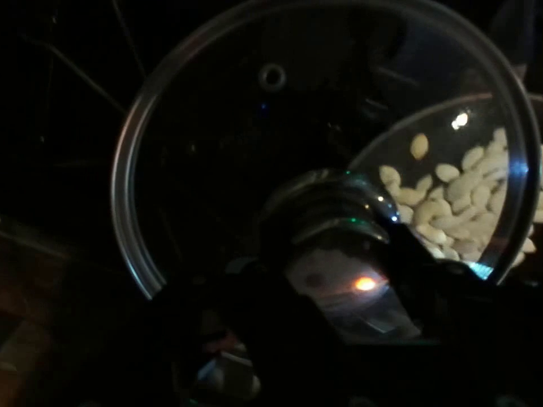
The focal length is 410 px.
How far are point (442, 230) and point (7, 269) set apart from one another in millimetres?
410

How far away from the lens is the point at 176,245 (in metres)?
0.22

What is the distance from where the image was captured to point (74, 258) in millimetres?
446

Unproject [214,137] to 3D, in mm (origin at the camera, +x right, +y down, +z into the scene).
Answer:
(-28, -32, 202)

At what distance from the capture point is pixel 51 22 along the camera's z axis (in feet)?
1.03

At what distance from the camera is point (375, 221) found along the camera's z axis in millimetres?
161

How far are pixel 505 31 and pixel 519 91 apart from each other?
2.53 inches

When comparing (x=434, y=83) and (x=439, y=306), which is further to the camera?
(x=434, y=83)

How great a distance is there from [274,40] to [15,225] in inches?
15.29

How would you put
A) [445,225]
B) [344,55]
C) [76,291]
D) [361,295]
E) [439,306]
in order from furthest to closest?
[76,291] → [445,225] → [344,55] → [361,295] → [439,306]

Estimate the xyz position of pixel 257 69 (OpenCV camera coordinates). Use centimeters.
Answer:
(-0.6, -6.0, 18.5)

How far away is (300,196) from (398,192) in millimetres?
164

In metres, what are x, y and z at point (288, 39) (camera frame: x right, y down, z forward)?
(0.007, -0.070, 0.178)

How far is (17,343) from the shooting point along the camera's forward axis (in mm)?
355

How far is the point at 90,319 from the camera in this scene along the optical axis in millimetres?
399

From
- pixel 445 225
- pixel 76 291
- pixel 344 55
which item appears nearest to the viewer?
pixel 344 55

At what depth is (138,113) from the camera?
0.18 metres

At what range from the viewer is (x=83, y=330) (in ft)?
1.27

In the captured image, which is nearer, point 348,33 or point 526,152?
point 348,33

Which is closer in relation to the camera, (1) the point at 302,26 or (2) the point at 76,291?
(1) the point at 302,26

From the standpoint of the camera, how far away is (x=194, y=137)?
19.9cm

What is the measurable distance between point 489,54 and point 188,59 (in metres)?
0.13

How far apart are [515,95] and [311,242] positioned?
0.380ft
